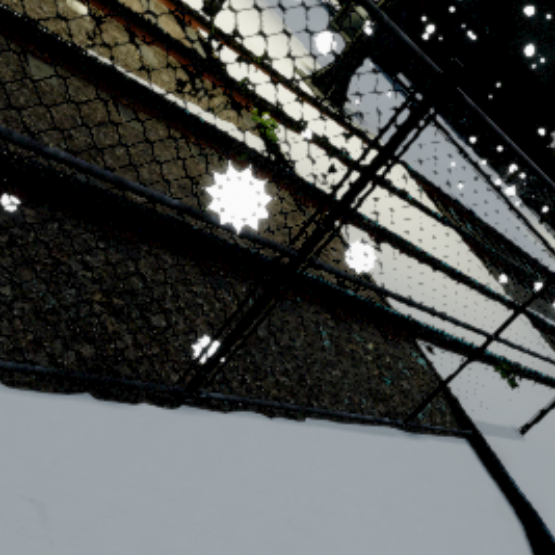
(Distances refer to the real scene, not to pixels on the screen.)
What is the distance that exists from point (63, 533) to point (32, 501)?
0.54ft

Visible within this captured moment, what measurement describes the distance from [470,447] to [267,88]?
6.96m

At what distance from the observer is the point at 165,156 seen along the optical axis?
6069mm

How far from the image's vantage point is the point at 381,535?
3.81 metres

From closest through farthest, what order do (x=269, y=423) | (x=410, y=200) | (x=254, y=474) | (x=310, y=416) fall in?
1. (x=254, y=474)
2. (x=269, y=423)
3. (x=310, y=416)
4. (x=410, y=200)

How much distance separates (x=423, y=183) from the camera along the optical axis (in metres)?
14.9

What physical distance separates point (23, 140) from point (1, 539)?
136 centimetres

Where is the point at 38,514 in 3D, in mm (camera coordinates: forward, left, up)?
(2619, 882, -908)

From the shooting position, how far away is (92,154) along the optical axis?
17.0ft

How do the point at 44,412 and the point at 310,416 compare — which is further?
the point at 310,416

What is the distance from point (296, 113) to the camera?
1104cm

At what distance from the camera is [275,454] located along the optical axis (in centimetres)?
384

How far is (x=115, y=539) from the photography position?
8.92 ft

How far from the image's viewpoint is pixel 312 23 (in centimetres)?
2739

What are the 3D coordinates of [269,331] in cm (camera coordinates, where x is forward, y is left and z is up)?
(476, 4, -40)

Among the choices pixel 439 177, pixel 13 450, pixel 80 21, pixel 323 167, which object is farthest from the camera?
pixel 439 177

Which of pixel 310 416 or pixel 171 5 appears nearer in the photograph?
pixel 310 416

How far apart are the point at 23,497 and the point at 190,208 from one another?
1.28 m

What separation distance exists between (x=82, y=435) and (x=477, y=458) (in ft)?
12.4

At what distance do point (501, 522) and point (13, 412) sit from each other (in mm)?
3793

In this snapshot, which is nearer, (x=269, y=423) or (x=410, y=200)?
(x=269, y=423)

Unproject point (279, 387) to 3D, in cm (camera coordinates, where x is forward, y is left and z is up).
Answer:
(439, -3, -73)

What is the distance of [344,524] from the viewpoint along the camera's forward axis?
12.0ft
